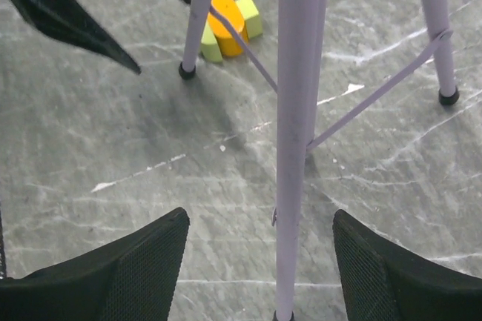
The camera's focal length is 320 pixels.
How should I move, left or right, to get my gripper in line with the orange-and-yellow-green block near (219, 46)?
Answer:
left
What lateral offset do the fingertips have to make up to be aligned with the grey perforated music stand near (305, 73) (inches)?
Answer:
right 0.7 inches
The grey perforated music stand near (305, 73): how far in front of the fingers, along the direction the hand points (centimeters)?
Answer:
2.6 centimeters
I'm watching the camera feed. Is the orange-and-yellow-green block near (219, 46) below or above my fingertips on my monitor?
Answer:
above
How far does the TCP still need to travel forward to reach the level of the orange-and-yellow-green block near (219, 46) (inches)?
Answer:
11.1 inches
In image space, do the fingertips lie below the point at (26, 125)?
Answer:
yes
